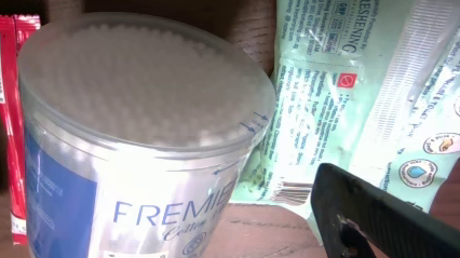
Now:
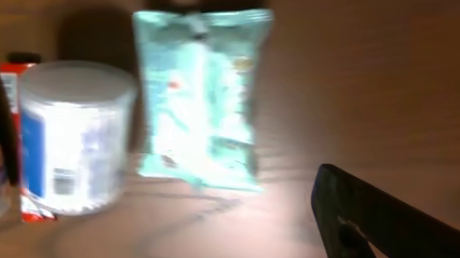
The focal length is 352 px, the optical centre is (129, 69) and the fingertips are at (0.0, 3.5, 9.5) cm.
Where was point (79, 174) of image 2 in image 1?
out of view
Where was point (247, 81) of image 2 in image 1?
out of view
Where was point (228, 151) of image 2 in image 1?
[406, 189]
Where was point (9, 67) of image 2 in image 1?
out of view
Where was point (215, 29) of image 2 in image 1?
out of view
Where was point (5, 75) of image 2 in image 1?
out of view
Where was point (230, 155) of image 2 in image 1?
[407, 195]
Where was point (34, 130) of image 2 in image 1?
[67, 186]
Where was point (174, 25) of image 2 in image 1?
out of view
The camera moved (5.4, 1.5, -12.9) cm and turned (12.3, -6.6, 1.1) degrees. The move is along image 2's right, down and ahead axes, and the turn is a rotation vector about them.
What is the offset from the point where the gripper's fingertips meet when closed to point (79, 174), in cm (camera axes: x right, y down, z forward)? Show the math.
Match in image 1: out of view, so can't triangulate
Depth ≈ 21.9 cm
Right of the camera = (x − centre x) × depth ÷ focal length = (79 − 129) × 21.9 ÷ 352 = -3.1 cm
Down from the camera = (y − centre y) × depth ÷ focal length = (174 − 69) × 21.9 ÷ 352 = 6.5 cm
Offset = (right, down, depth) − fingertips = (-3.1, 6.5, 21.9) − (0.0, 3.5, 9.5) = (-3.1, 3.0, 12.4) cm
Is that point where the fingertips would close? no
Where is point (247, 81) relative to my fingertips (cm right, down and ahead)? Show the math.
Match in image 1: out of view, so can't triangulate
Depth ≈ 22.0 cm
Right of the camera = (x − centre x) × depth ÷ focal length = (247 − 129) × 22.0 ÷ 352 = 7.4 cm
Down from the camera = (y − centre y) × depth ÷ focal length = (81 − 69) × 22.0 ÷ 352 = 0.8 cm
Offset = (right, down, depth) − fingertips = (7.4, 0.8, 22.0) − (0.0, 3.5, 9.5) = (7.4, -2.7, 12.5) cm
Is that point where the fingertips would close? no
